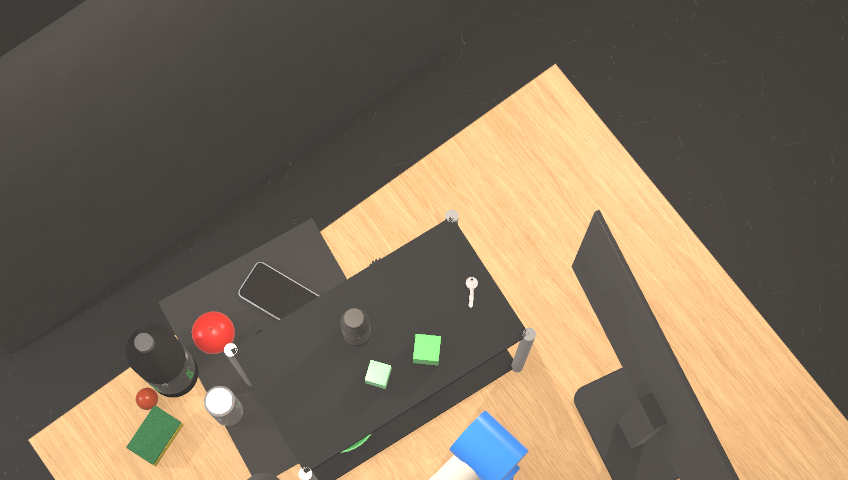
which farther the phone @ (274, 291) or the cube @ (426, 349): the phone
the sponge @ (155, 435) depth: 2.7 m
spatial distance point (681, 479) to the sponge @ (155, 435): 0.9 m
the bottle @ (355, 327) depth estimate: 2.3 m
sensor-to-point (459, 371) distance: 2.4 m
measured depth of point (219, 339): 2.7 m
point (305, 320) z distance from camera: 2.4 m
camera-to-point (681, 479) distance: 2.5 m
